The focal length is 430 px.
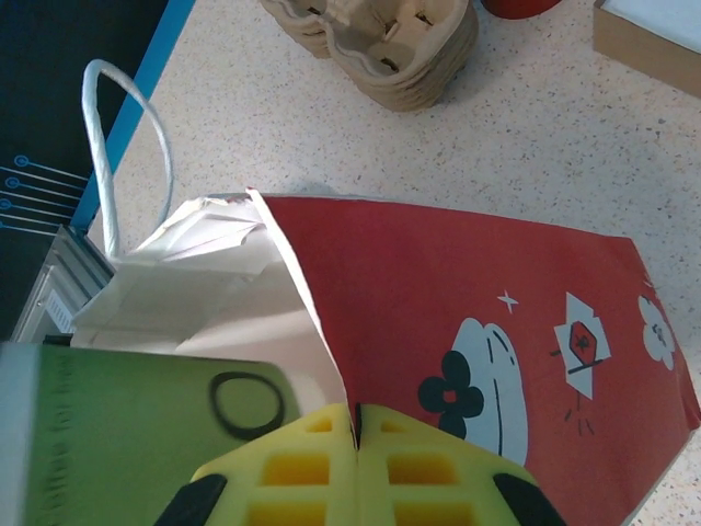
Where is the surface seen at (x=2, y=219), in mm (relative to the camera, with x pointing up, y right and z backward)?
(73, -536, -651)

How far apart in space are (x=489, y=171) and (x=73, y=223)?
69.2 centimetres

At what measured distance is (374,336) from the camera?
102mm

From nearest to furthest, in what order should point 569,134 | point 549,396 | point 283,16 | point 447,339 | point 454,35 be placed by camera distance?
point 447,339, point 549,396, point 454,35, point 569,134, point 283,16

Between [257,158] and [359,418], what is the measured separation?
47.6cm

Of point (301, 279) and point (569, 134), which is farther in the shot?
point (569, 134)

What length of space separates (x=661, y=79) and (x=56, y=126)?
2.465ft

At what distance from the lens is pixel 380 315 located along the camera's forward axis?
0.346 feet

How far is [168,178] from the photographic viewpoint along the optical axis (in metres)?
0.580

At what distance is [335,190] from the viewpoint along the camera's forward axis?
454 millimetres

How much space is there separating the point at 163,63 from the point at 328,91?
325mm

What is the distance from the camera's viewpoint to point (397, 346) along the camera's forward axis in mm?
106

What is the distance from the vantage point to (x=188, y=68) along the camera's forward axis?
0.598 m

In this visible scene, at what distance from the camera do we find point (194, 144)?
1.882 feet

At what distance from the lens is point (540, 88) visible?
14.29 inches

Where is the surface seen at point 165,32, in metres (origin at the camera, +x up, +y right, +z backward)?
(0.358, -0.284, -0.647)

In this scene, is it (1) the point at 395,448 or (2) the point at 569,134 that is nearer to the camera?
(1) the point at 395,448

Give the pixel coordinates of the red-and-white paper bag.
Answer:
(492, 285)
